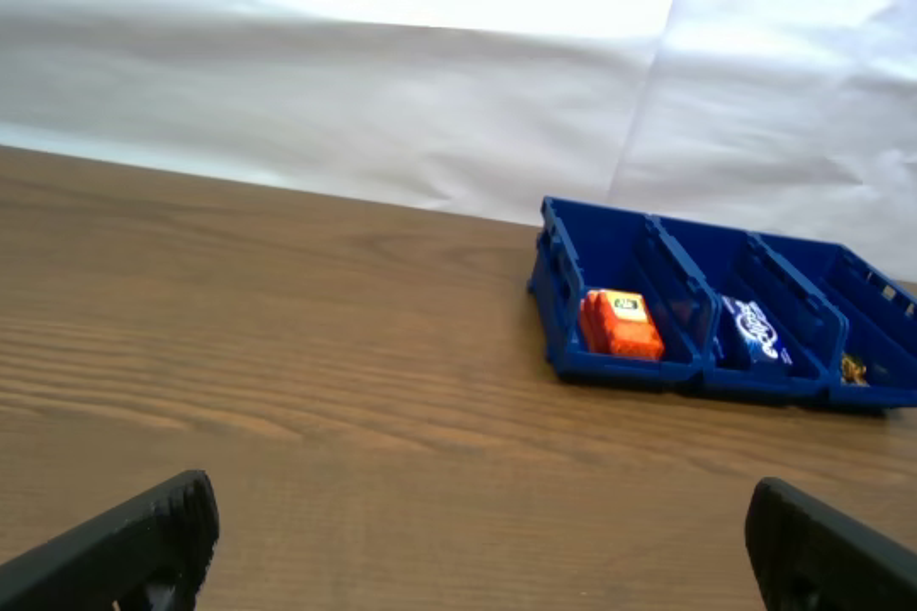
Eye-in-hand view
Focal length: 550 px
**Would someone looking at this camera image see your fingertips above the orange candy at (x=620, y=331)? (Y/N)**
N

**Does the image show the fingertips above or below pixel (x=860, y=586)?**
above

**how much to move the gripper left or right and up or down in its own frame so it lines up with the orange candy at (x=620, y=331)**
right: 8.8 centimeters, down: 11.4 centimeters

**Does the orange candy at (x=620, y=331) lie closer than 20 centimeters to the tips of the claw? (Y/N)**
N

